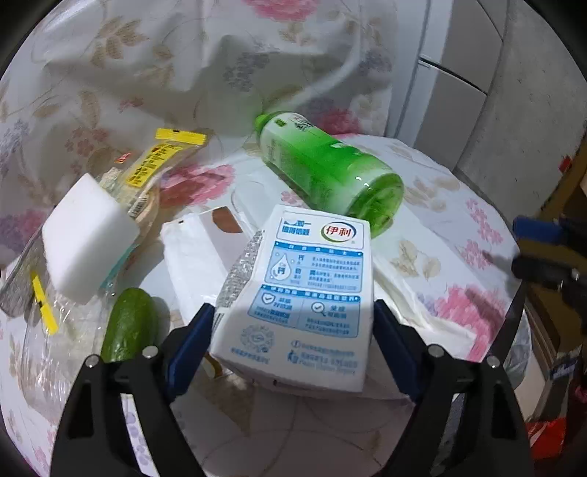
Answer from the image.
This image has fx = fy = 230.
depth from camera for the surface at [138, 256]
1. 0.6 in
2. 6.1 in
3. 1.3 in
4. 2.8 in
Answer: 2
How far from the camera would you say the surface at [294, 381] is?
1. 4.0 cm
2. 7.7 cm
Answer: 2
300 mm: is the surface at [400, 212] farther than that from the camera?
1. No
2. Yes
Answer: 1
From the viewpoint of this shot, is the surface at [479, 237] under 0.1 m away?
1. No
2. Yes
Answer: 1
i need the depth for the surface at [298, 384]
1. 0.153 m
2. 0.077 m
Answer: 2
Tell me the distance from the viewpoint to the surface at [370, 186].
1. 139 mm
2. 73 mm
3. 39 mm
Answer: 1
